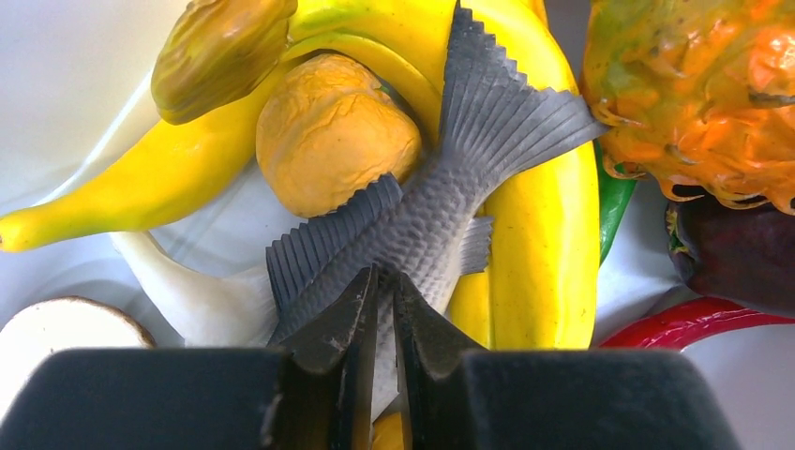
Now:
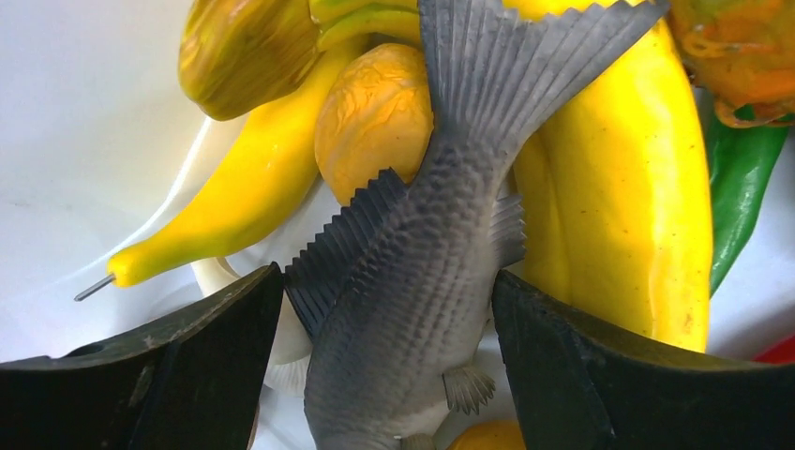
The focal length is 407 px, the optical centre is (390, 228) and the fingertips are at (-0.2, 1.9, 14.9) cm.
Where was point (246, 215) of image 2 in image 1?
[165, 193]
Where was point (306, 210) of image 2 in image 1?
[233, 196]
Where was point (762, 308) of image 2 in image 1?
[606, 308]
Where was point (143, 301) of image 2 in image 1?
[36, 269]
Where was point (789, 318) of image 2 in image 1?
[621, 316]
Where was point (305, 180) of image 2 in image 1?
[233, 168]
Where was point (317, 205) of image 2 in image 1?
[243, 192]
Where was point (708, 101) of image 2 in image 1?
[599, 154]
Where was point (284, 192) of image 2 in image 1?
[210, 176]
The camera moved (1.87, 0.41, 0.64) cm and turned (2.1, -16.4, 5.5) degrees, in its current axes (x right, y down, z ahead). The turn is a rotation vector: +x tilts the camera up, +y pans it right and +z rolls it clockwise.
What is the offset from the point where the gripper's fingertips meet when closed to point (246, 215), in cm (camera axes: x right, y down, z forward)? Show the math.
In image 1: (165, 193)
Lens distortion: small
Corrected for the turn = (165, 193) rotated by (-2.1, 16.4, -5.5) degrees = (298, 225)
Disparity in x = 298 - 246 = 52 px
Pixels from centre = 298 - 390 = -92 px
Depth = (focal length * move right - pixels from centre * move ahead) / disparity = (407 * 1.87 - (-92) * 0.64) / 52 = (761.09 - (-58.88)) / 52 = 819.97 / 52 = 15.8 cm
Right of the camera = (x - centre x) * depth / focal length = (246 - 390) * 15.8 / 407 = -5.6 cm
Down from the camera = (y - centre y) * depth / focal length = (215 - 228) * 15.8 / 407 = -0.5 cm
Offset = (right, down, depth) - fingertips = (-5.6, -0.5, 15.8) - (-0.2, 1.9, 14.9) = (-5.4, -2.4, 0.9) cm
If I closed now, would that point be between the fingertips? no
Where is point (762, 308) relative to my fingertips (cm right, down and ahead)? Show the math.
In image 1: (606, 308)
Lens distortion: small, but the point shifts too little to triangulate reliably
Estimated depth ≈ 14.4 cm
Right of the camera ≈ 13.4 cm
Down from the camera ≈ 2.9 cm
Offset = (right, down, depth) - fingertips = (13.4, 2.9, 14.4) - (-0.2, 1.9, 14.9) = (13.6, 1.0, -0.5) cm
If I closed now, would that point be between the fingertips? no
